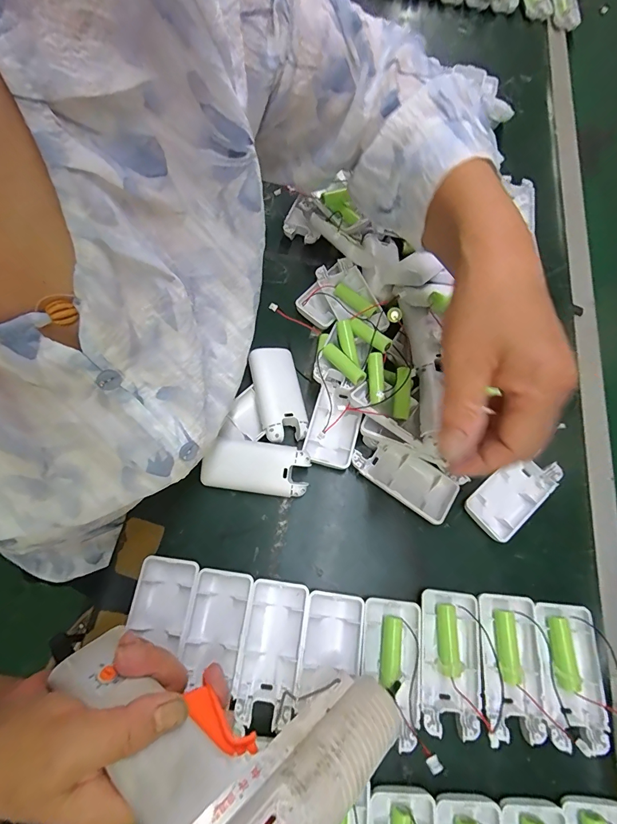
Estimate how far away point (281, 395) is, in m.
0.348
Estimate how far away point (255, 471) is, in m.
0.326
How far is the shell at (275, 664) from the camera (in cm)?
28.7
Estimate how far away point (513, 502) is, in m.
0.334
